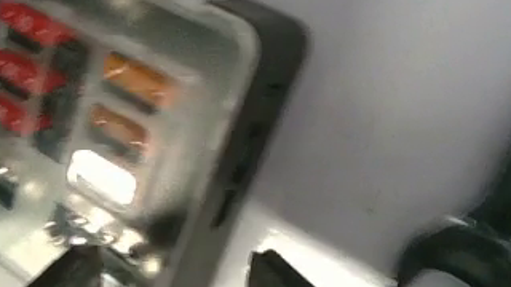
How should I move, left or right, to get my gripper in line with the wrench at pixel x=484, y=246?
right

